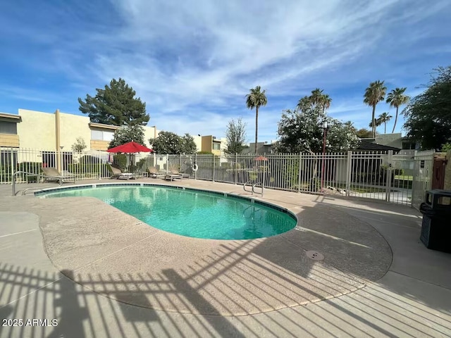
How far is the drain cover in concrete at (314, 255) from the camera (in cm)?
350.4
